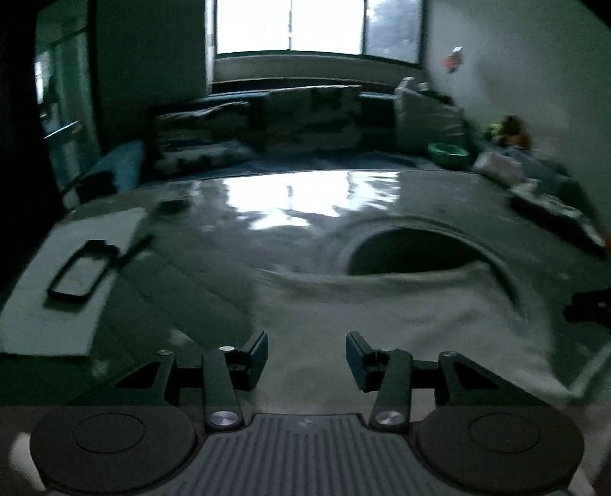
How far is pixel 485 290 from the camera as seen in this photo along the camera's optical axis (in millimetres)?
287

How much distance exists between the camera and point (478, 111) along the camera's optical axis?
5.670 ft

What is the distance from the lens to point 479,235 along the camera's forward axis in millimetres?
387

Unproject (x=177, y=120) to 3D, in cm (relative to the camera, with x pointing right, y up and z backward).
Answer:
(-75.9, 86.5, -136.0)

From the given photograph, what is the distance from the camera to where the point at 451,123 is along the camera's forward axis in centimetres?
169.8

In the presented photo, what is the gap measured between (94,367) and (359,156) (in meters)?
1.643

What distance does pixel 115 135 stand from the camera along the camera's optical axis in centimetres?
143.3

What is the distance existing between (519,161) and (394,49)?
1.776m

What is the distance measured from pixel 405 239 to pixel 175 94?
5.917 ft

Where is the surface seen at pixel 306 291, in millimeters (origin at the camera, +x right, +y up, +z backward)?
(-1, -23, -282)

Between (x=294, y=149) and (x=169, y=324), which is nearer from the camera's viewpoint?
(x=169, y=324)

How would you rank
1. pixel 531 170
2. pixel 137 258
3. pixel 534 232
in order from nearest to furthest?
pixel 137 258
pixel 534 232
pixel 531 170

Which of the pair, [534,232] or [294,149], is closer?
[534,232]

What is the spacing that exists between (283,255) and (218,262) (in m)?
0.076

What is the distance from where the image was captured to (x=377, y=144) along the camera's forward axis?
5.673ft

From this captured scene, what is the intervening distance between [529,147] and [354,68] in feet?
5.304

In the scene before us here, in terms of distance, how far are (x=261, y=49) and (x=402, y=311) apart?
8.555 ft

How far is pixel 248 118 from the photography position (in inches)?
59.46

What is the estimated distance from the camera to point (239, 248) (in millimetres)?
339

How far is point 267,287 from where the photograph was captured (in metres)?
0.282

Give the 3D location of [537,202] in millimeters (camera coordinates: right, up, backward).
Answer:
(499, 143, -452)

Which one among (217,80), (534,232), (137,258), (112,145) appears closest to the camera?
(137,258)

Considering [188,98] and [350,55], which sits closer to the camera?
[188,98]
